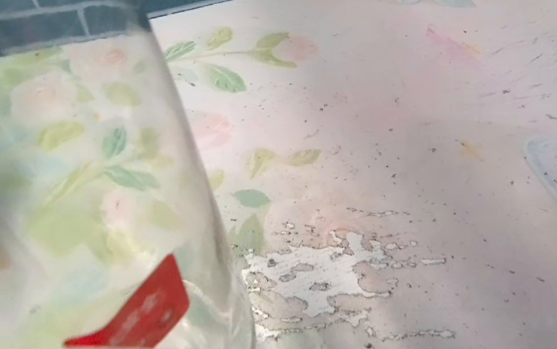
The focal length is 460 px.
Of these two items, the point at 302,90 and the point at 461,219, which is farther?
the point at 302,90

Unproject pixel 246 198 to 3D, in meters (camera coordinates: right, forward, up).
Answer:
(-0.023, 0.351, -0.015)

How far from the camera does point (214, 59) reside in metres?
0.455

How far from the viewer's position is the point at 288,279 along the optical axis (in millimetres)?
310

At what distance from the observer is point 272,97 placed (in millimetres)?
420

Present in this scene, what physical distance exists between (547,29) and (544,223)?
25.3 cm

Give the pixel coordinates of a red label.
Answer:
(151, 311)

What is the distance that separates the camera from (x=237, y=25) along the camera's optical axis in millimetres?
490

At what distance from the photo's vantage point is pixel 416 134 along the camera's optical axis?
38.9 cm

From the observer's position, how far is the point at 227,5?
1.684 feet

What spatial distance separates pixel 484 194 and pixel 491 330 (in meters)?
0.100

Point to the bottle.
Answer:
(18, 239)

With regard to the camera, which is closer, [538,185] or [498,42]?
[538,185]

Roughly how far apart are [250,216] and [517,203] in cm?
19.8

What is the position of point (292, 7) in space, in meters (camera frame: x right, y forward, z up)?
(0.017, 0.511, 0.177)

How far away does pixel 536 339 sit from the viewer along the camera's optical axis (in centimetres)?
28.4

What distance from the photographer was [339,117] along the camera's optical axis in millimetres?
405

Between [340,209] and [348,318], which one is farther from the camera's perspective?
[340,209]

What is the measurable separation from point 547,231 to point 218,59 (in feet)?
1.031
